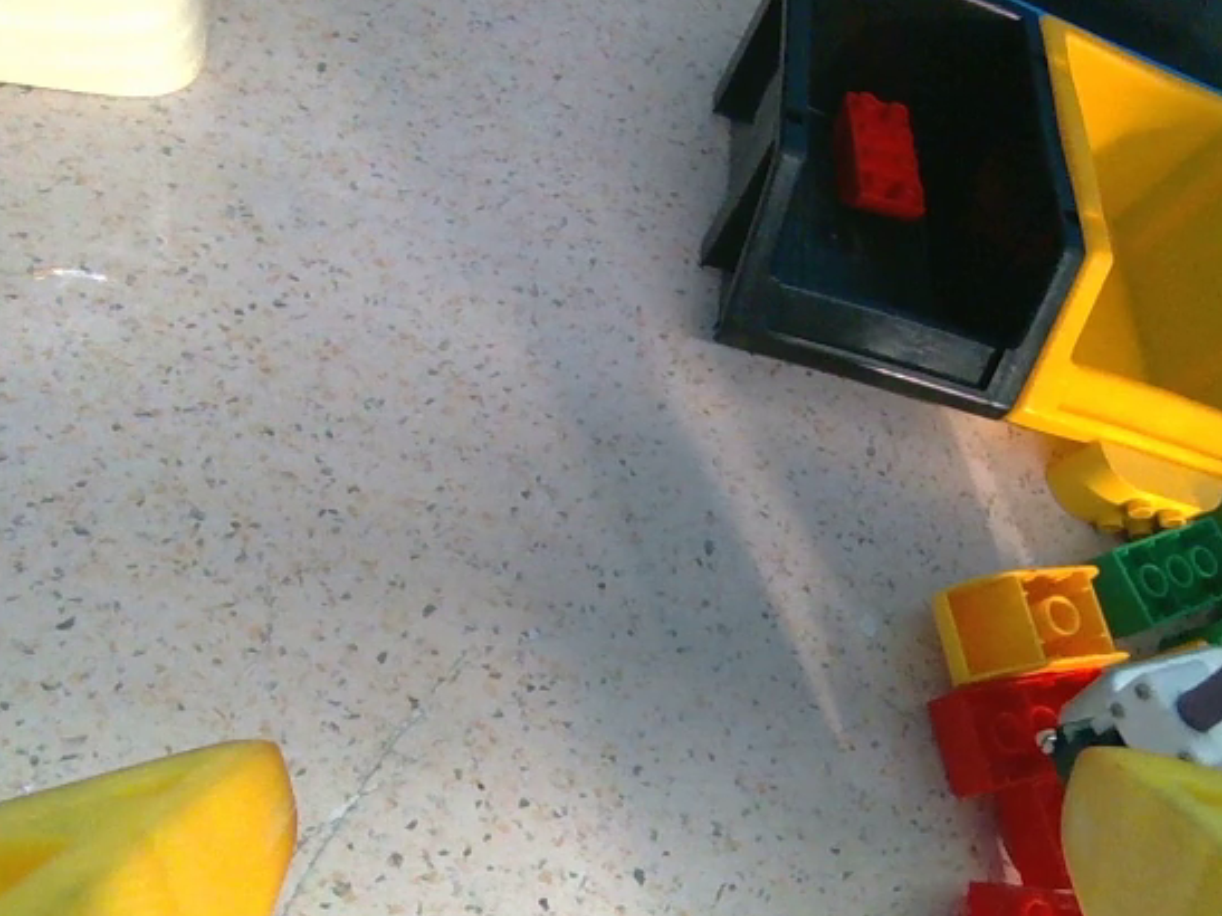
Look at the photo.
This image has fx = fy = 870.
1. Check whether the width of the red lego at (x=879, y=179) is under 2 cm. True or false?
false
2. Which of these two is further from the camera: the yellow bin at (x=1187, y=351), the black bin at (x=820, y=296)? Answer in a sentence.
Checking the yellow bin at (x=1187, y=351) against the black bin at (x=820, y=296), the farther from the camera turns out to be the yellow bin.
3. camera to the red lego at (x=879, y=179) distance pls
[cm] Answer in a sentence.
Measured from the camera, the red lego at (x=879, y=179) is 37.7 cm away.
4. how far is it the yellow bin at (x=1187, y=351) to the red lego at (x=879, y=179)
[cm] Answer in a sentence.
A straight line from the yellow bin at (x=1187, y=351) to the red lego at (x=879, y=179) would be 16.5 cm long.
